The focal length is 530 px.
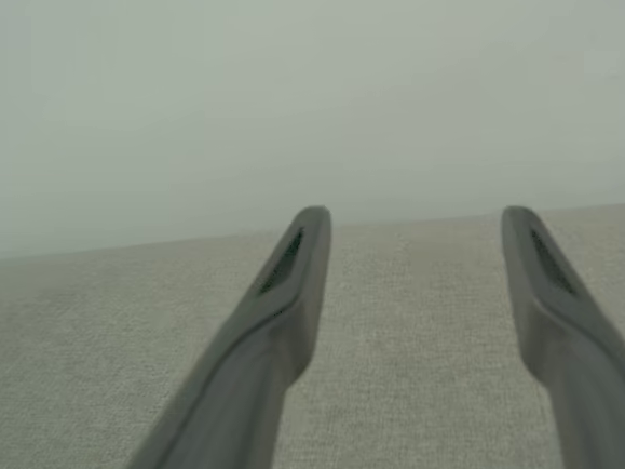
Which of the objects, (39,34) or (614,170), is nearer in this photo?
(614,170)

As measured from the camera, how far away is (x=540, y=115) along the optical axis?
55.6 cm

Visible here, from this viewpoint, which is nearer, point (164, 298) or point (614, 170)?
point (164, 298)

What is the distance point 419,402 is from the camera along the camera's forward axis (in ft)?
0.897

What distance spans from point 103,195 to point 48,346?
15.17 inches

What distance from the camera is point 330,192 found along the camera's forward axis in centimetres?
66.2

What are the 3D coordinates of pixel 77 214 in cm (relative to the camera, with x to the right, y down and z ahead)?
(-31.9, -3.0, 79.0)

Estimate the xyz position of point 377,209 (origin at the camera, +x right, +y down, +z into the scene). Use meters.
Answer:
(0.081, -0.032, 0.656)

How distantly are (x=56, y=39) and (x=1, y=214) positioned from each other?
29.1 centimetres

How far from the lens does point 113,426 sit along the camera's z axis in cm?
31.8

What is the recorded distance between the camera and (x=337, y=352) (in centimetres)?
32.3

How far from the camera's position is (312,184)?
66.4 centimetres

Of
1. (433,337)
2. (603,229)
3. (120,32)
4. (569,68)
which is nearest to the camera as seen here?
(433,337)

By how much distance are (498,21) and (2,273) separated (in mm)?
563

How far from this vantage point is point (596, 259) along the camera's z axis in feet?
1.157

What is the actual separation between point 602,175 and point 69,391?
0.553 m

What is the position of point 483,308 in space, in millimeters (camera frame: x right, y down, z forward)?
(108, 48, 329)

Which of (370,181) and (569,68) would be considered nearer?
(569,68)

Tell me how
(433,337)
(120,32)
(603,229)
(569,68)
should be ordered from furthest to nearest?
(120,32), (569,68), (603,229), (433,337)

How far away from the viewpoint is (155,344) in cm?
37.9

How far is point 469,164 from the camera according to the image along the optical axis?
1.977ft

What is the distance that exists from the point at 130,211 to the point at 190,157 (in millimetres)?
129

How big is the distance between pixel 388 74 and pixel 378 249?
0.241 m
